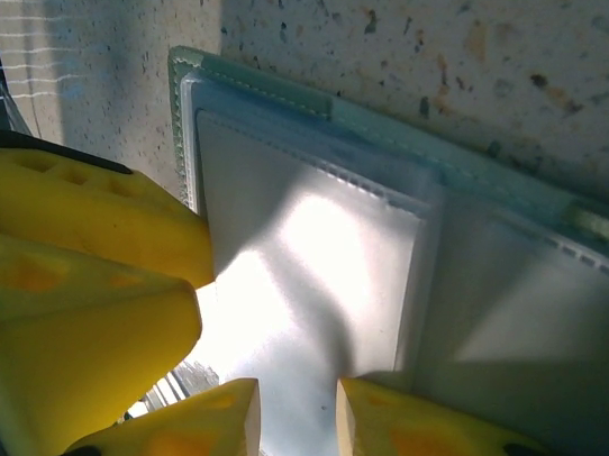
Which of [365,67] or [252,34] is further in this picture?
[252,34]

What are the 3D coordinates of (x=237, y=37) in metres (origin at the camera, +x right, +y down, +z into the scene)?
(-0.016, -0.045, 0.104)

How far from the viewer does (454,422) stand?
0.228ft

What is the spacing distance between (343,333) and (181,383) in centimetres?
16.6

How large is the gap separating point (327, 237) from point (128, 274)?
0.125ft

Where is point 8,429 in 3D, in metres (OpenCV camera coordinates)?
(-0.045, 0.031, 0.065)

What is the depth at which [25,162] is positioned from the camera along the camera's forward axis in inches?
4.43

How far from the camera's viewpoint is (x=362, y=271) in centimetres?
7.9

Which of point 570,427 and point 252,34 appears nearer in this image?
point 570,427

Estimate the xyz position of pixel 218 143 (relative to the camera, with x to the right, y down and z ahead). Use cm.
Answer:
(-2.0, -2.0, 10.3)

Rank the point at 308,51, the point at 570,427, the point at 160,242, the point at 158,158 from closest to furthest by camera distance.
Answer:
the point at 570,427
the point at 308,51
the point at 160,242
the point at 158,158

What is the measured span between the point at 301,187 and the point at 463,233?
3.3 cm

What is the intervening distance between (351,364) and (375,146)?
4.5 centimetres

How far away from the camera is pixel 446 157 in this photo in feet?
0.21

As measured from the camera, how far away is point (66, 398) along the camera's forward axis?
0.227ft

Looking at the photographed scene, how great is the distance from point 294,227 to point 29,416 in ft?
0.18

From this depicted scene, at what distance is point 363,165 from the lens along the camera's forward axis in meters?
0.07

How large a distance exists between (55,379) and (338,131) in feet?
0.20

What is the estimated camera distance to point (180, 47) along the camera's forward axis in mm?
127

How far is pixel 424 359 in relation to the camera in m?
0.08

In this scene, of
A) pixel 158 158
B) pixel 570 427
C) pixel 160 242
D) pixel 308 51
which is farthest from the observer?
pixel 158 158

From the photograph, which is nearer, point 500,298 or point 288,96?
point 500,298

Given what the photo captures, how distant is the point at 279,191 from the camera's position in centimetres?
9.0
